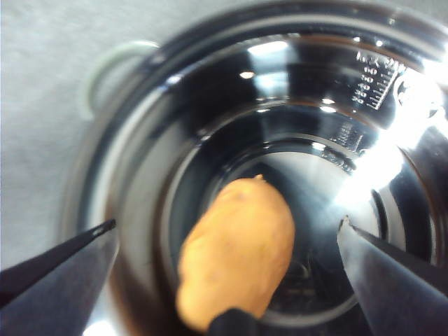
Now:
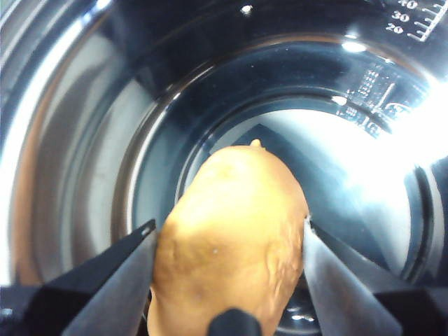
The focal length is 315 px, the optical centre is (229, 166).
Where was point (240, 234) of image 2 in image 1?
[246, 231]
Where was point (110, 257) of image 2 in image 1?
on the gripper
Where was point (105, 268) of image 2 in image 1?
on the gripper
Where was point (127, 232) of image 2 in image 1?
[162, 239]
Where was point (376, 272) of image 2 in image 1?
on the gripper
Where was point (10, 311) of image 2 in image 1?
on the gripper
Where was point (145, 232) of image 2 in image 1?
on the gripper
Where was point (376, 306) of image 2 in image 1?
on the gripper
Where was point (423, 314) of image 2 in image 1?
on the gripper
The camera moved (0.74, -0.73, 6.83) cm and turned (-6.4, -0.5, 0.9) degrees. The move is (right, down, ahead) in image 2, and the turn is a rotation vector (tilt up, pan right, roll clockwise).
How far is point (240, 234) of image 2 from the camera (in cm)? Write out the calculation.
Same point in image 1: (246, 231)
Lens distortion: small
Without the rotation = (246, 231) rotated by (6.4, 0.5, -0.9) degrees = (249, 195)
Parallax in y = 195 − 234 = -39 px
Pixels from centre = 195 − 166 = 29 px
Depth = (focal length × move down − pixels from centre × move ahead) / parallax = (315 × (-0.73) − 29 × 6.83) / (-39) = (-229.95 − 198.07) / (-39) = -428.02 / (-39) = 11.0 cm
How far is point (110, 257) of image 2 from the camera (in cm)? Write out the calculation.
Same point in image 1: it moves with the camera, so can't triangulate
Depth by eye ≈ 9.7 cm
